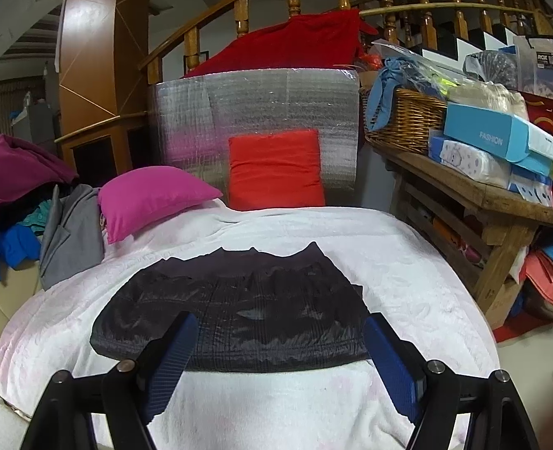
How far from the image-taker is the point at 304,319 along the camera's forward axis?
1.297 ft

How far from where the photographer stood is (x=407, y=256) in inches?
25.30

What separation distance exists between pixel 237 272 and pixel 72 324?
1.463 ft

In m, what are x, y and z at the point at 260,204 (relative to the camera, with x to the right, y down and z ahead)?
(-0.062, -0.082, 1.012)

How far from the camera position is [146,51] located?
3.358ft

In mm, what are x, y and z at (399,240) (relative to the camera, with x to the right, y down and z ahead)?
(377, 42, 717)

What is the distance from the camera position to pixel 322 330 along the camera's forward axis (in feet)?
1.23

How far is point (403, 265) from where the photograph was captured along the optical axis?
1.980ft

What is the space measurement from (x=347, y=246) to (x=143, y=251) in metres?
0.65

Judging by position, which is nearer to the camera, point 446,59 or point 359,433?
point 359,433

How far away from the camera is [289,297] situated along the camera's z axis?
1.458 ft

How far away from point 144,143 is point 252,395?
3.972ft

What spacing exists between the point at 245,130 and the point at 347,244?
29.45 inches

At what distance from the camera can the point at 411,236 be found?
0.74m

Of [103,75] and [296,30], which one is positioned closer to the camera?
[103,75]

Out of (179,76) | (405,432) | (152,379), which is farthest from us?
(179,76)

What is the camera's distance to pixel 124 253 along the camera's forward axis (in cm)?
75.1

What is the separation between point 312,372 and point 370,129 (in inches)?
28.90

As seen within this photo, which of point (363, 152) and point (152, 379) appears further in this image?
point (363, 152)

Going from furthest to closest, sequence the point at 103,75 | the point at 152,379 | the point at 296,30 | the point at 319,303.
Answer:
the point at 296,30 > the point at 103,75 > the point at 319,303 > the point at 152,379

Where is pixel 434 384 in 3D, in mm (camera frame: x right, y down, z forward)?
(52, 51, 59)

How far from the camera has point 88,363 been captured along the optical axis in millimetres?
346

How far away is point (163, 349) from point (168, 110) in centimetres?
125.6
